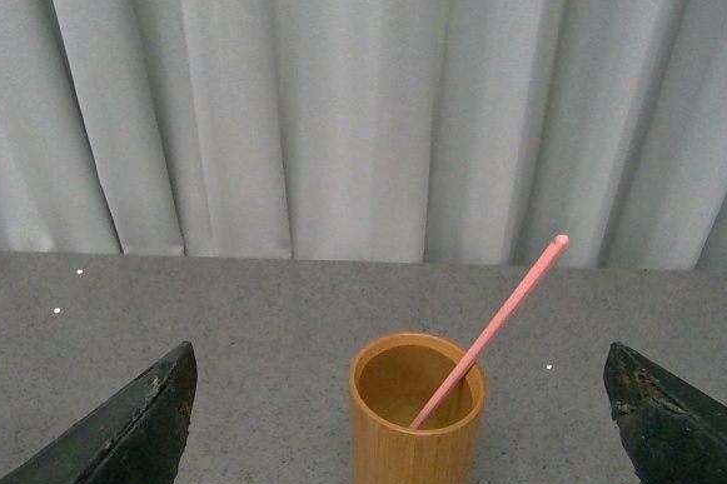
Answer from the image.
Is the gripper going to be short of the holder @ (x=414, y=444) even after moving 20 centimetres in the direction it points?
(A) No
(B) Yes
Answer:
A
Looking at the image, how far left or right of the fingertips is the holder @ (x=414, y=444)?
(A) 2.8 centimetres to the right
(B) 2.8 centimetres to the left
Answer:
A
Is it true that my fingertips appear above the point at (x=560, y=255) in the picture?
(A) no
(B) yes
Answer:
A
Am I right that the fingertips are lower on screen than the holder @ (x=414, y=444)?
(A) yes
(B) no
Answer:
B
